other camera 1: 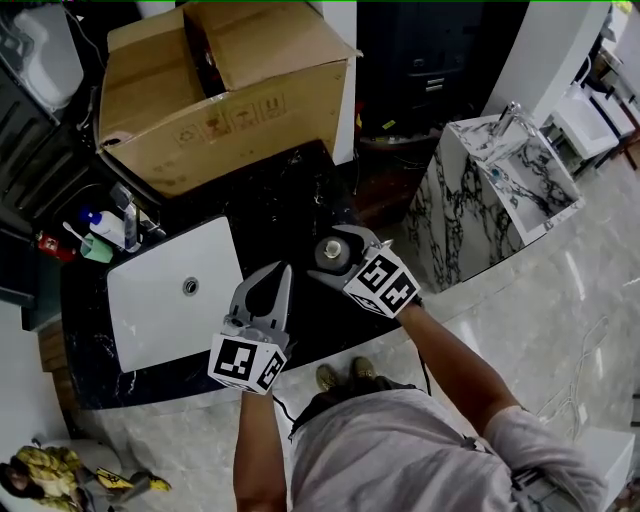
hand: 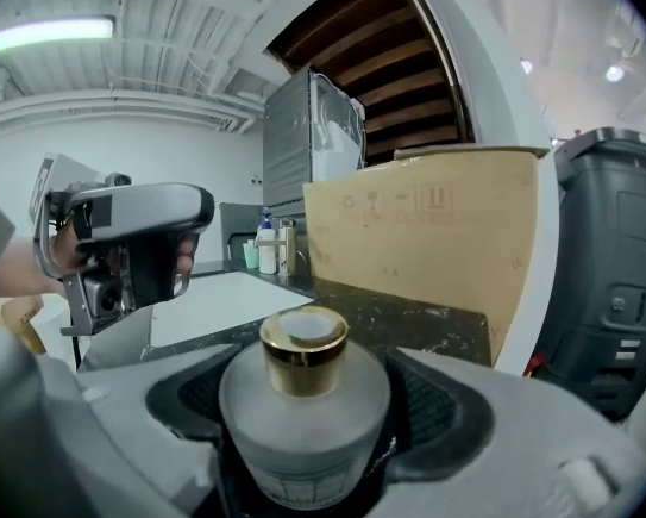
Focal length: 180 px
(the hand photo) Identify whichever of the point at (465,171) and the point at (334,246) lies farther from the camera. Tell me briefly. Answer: Looks like the point at (334,246).
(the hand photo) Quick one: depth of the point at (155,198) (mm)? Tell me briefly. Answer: 73 millimeters from the camera.
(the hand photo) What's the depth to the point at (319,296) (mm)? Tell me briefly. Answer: 382 millimeters.
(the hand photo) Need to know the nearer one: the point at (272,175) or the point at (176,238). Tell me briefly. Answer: That would be the point at (176,238).
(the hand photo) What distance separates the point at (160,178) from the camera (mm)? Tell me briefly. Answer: Its depth is about 1676 millimeters.
